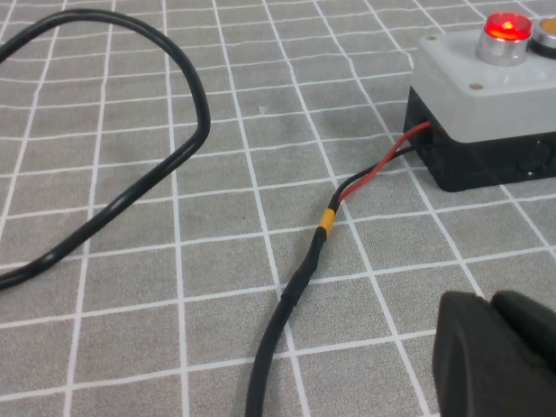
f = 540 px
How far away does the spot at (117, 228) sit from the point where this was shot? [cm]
around 30.7 centimeters
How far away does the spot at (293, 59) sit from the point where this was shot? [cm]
around 45.3 centimeters
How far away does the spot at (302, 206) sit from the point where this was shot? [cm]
around 31.9 centimeters
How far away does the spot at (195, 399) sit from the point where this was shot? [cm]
around 23.0 centimeters
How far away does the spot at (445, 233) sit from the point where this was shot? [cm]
around 30.1 centimeters
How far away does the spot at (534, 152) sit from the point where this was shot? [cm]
around 31.8 centimeters
